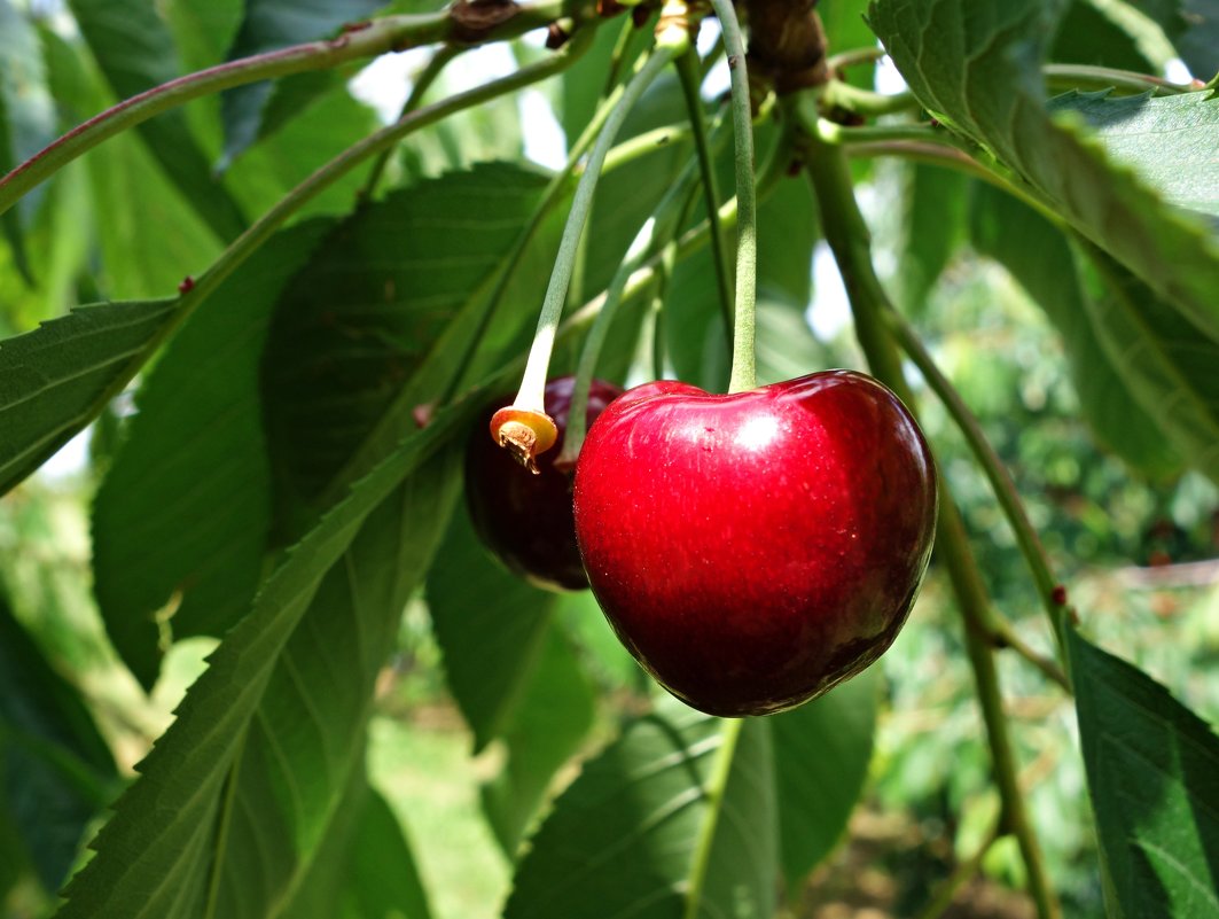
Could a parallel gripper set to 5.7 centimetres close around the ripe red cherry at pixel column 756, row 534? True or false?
True

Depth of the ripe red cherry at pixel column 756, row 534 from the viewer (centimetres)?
12.6

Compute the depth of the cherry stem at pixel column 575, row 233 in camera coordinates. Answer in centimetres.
12.6

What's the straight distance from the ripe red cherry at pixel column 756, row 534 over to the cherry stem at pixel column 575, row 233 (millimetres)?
25

